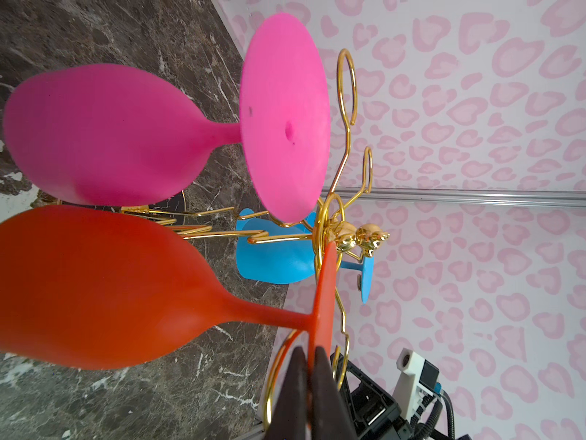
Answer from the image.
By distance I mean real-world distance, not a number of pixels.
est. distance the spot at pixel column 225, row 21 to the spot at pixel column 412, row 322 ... 82.0 cm
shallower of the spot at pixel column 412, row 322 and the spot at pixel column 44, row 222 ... the spot at pixel column 44, row 222
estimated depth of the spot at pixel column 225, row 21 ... 48.0 cm
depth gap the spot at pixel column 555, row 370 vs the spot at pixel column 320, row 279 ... 43.7 cm
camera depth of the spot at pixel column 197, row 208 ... 45.2 cm
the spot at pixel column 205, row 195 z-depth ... 46.5 cm
